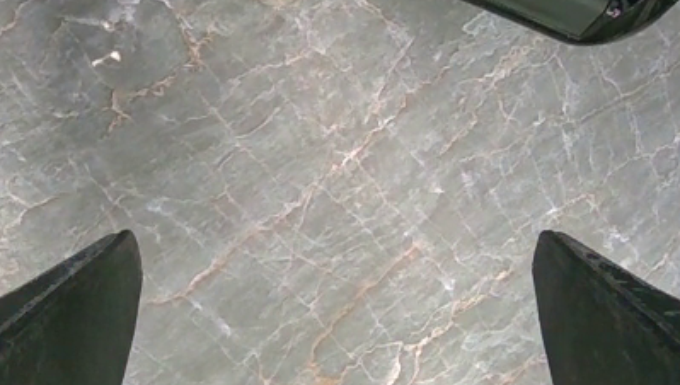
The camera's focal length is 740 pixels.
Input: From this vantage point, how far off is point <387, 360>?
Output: About 306 mm.
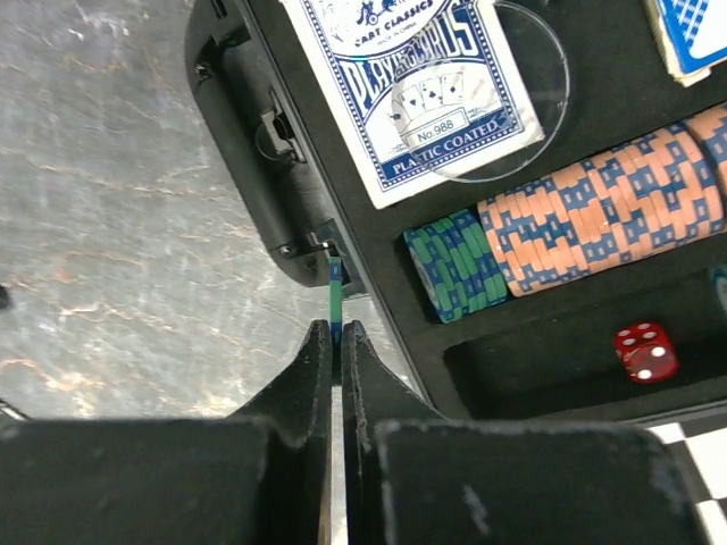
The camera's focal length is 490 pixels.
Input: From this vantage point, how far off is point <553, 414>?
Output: About 206 mm.
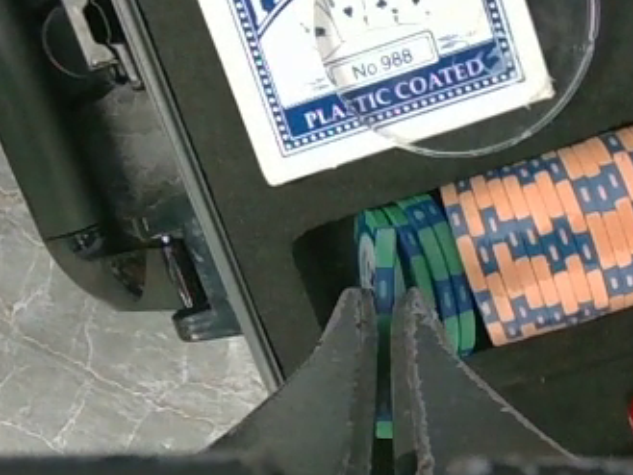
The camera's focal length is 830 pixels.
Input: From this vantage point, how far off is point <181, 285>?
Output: About 208 mm.
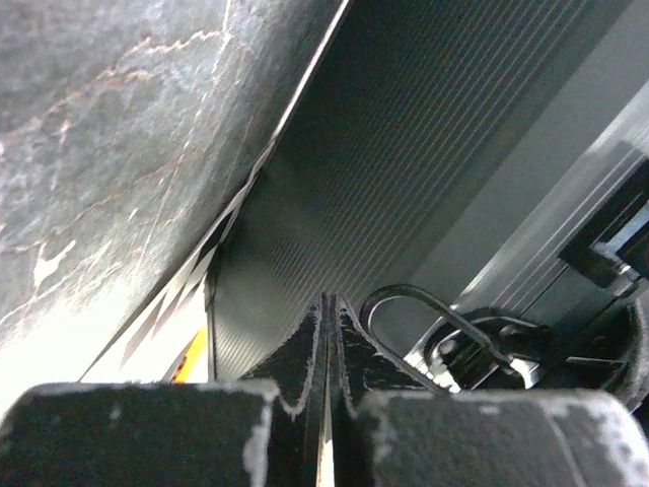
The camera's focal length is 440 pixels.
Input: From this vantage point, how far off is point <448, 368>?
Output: About 141 mm.
